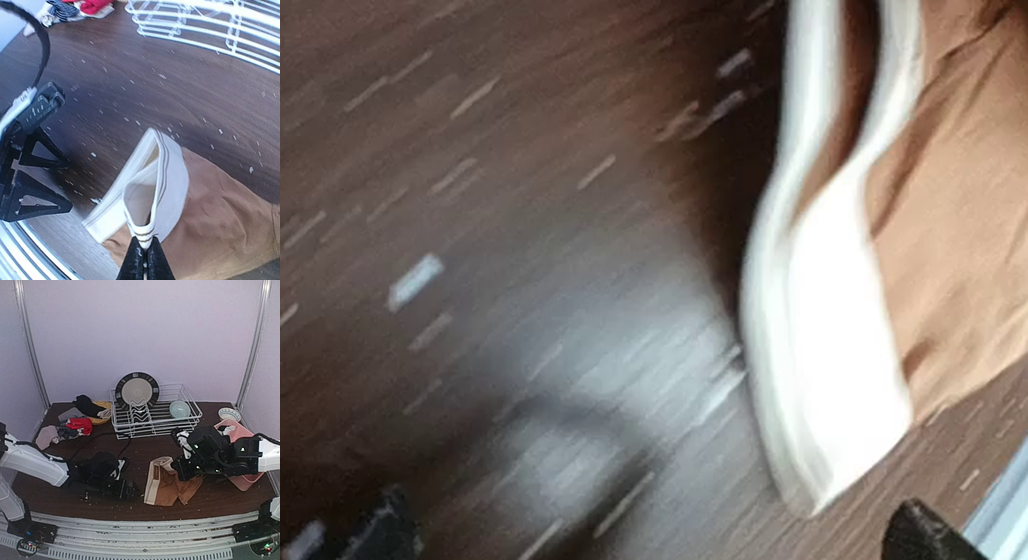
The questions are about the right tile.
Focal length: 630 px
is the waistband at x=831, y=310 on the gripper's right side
Yes.
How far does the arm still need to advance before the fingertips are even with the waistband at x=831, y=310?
56 mm.
